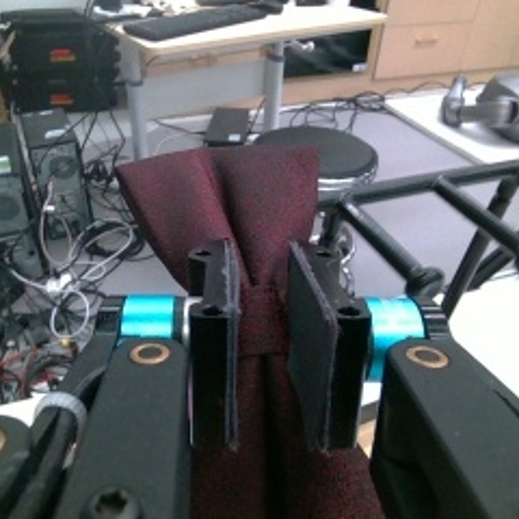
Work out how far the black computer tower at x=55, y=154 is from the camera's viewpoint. roughly 144.7 cm
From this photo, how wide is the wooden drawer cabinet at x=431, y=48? roughly 25.2 cm
